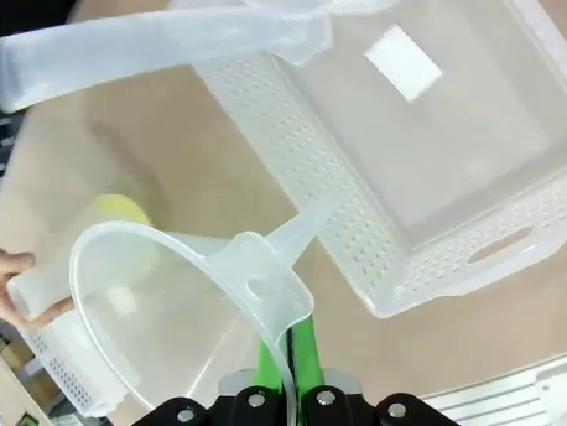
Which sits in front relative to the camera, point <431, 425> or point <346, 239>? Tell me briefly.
Point <431, 425>, I think.
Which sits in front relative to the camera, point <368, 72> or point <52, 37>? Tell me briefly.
Point <52, 37>, I think.
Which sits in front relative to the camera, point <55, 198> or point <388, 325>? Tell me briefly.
Point <388, 325>, I think.
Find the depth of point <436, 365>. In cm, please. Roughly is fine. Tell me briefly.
Estimated at 41 cm.
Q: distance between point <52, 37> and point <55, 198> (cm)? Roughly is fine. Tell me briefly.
Best guess: 56 cm.
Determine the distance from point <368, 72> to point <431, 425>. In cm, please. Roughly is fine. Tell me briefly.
Somewhere around 30 cm.
